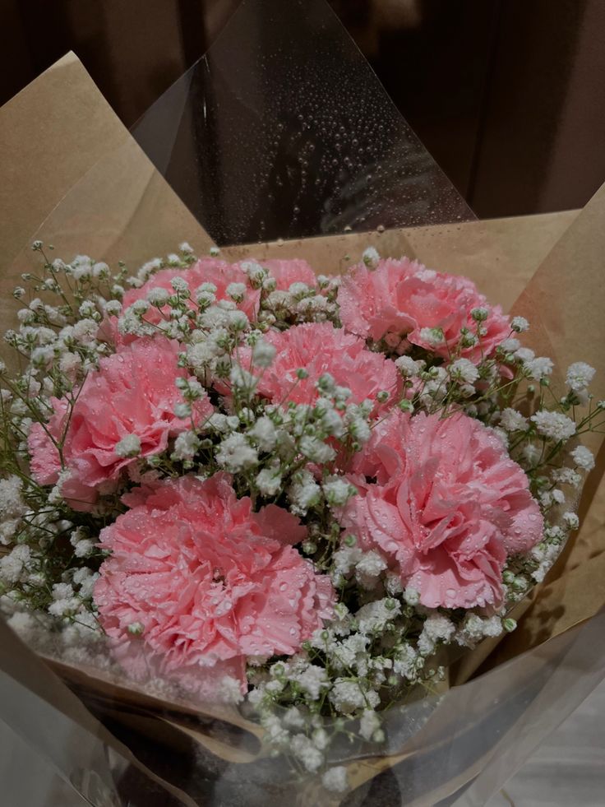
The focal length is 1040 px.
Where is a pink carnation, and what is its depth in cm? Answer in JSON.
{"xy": [206, 580], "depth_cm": 31.3}
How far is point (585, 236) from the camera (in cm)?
40.3
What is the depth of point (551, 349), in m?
0.402
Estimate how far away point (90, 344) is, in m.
0.381
